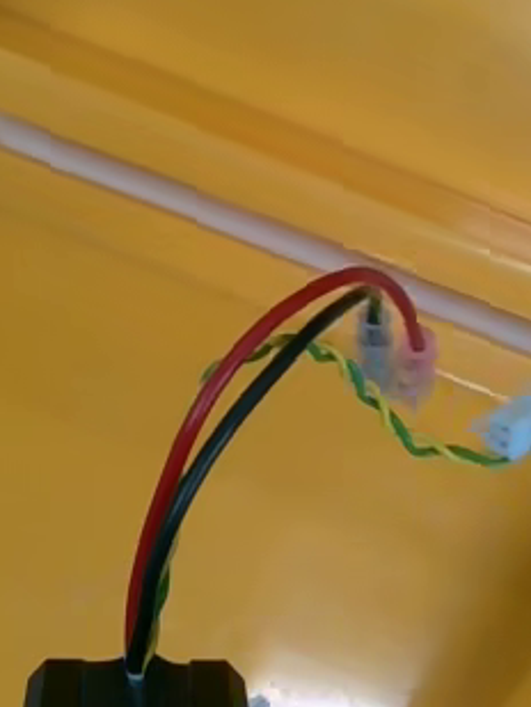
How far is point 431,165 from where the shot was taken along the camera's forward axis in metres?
0.299

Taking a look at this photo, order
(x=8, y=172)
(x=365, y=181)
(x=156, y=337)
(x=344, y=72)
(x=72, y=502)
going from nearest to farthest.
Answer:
(x=8, y=172) → (x=365, y=181) → (x=344, y=72) → (x=156, y=337) → (x=72, y=502)

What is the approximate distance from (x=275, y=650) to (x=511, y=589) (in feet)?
0.297

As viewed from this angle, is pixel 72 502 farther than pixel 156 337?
Yes

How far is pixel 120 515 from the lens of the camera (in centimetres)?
33.7

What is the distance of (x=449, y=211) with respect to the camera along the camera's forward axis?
0.888ft

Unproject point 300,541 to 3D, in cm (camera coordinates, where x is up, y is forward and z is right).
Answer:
(-6.8, 34.5, 1.2)

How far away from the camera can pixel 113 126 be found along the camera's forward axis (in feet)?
0.735

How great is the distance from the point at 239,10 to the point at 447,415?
0.157m

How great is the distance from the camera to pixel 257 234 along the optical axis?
24.0 cm

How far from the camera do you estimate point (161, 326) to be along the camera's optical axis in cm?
31.2

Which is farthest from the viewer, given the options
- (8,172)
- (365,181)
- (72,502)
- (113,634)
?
(113,634)

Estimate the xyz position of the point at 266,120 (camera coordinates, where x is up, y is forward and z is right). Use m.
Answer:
(0.074, 0.282, 0.000)

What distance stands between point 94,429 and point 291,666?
4.83 inches

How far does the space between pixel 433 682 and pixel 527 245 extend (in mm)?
186

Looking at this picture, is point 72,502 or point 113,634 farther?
point 113,634

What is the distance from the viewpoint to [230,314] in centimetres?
31.2

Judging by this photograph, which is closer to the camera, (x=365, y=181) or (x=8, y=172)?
(x=8, y=172)

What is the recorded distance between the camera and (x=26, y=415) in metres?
0.320

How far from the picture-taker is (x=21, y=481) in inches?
12.96

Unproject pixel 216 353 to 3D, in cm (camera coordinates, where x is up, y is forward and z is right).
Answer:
(0.0, 31.7, -1.7)

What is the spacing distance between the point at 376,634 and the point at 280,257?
0.183 m

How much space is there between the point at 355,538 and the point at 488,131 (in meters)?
0.153
